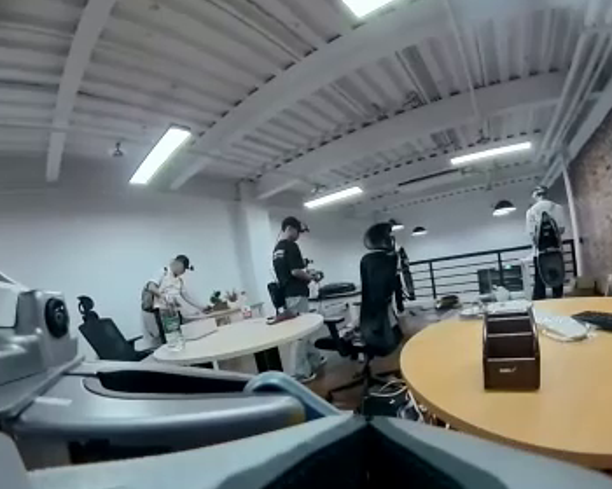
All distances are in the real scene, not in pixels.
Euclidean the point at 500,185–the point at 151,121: 558.5 centimeters
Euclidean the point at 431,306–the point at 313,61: 404.4 centimeters
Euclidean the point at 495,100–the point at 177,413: 384.0 centimeters
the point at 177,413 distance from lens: 7.9 centimeters
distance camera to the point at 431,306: 423.6 centimeters
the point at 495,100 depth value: 254.7 centimeters
